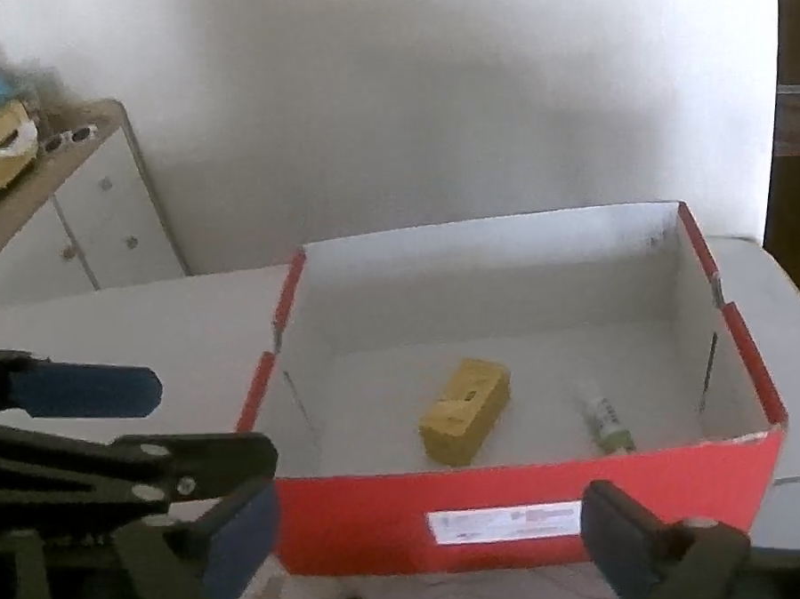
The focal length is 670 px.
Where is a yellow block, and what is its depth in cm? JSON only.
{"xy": [454, 429], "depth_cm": 41.8}
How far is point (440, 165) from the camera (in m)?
1.288
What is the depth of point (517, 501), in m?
0.314
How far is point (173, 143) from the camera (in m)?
1.268
